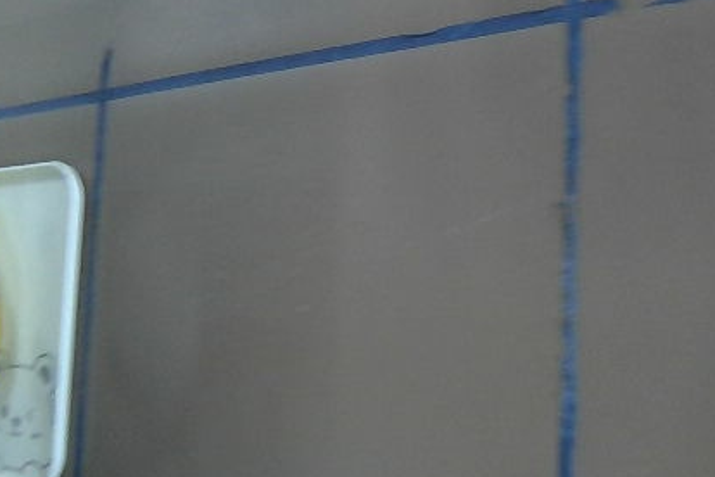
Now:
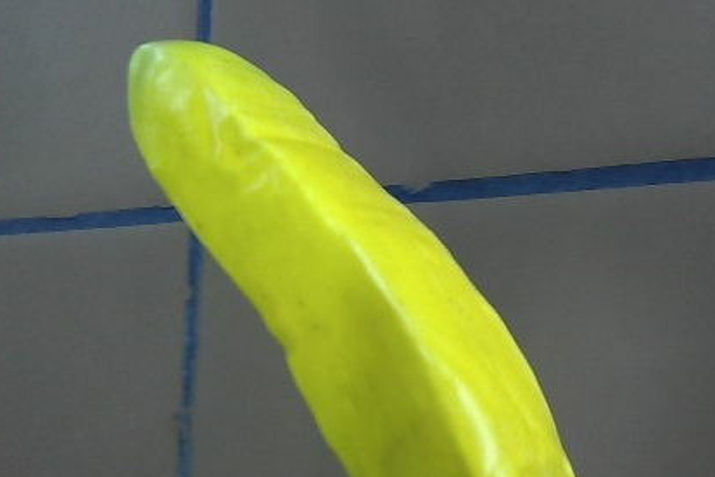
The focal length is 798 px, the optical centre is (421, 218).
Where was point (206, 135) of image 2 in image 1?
out of view
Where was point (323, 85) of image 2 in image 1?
out of view
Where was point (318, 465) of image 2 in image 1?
out of view
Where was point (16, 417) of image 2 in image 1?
[385, 218]
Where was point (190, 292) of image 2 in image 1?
[568, 89]
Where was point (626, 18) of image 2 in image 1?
out of view
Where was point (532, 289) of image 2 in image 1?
out of view
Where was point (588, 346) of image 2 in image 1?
out of view
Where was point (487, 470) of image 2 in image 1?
out of view
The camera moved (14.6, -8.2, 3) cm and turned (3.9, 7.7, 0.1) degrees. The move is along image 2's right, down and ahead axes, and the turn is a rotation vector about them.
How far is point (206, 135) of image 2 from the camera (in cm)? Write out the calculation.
Match in image 1: out of view, so can't triangulate
Estimated depth ≈ 18.3 cm
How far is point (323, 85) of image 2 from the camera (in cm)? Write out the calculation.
Match in image 1: out of view, so can't triangulate
Estimated depth ≈ 42.0 cm
